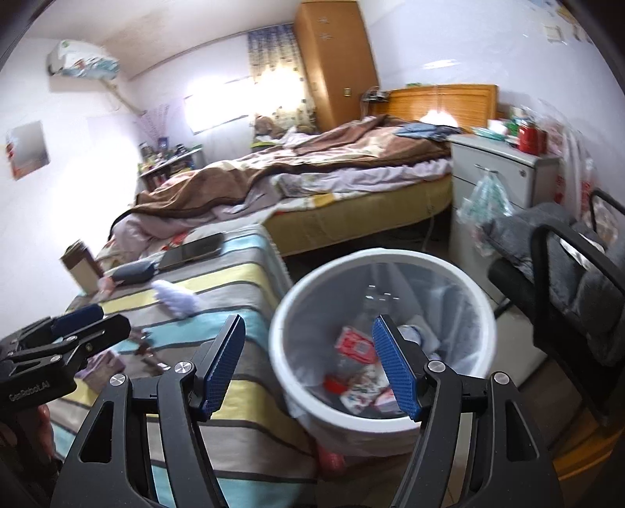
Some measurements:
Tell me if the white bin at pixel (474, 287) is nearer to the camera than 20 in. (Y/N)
Y
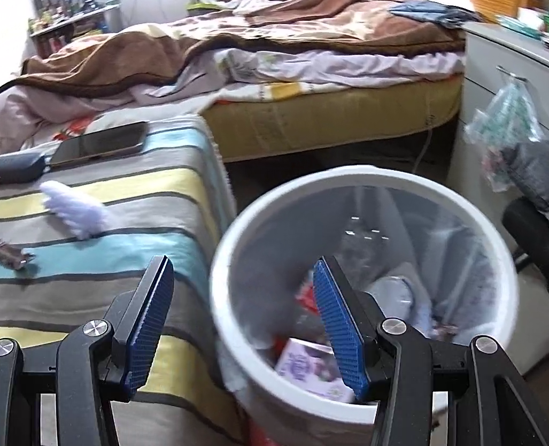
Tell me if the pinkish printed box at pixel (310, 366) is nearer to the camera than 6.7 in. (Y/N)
N
